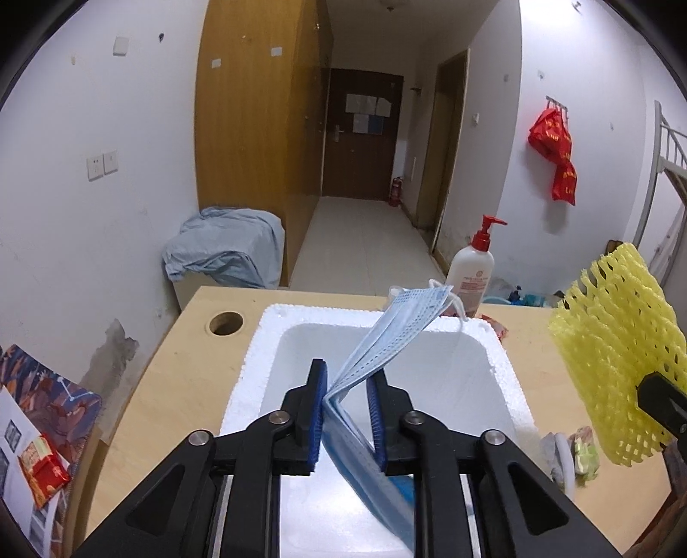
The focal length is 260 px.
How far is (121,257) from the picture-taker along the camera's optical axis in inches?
31.95

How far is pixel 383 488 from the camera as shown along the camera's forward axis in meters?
0.084

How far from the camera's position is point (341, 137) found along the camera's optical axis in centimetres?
335.8

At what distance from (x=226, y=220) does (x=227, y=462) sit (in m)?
1.532

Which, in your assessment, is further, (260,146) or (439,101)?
(439,101)

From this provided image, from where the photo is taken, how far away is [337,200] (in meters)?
3.749

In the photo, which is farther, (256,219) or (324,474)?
(256,219)

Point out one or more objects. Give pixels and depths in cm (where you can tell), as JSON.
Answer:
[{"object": "blue face mask", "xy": [394, 326], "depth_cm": 12.4}, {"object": "white foam box", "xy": [493, 343], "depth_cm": 17.3}, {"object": "sleeve", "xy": [618, 343]}]

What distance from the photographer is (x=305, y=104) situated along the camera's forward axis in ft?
5.268

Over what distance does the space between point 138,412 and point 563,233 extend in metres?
2.265

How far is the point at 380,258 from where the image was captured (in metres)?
2.319

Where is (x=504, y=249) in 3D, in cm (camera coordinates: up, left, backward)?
(32.6, -105.8, -150.5)

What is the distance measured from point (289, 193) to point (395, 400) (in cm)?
166.1

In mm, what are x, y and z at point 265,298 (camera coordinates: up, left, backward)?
(1, 147, -472)

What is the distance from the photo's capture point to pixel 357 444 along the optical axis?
94 mm

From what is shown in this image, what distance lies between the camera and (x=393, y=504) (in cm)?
7.7

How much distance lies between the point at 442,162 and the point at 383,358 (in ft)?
9.790

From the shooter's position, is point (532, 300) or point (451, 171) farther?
point (451, 171)
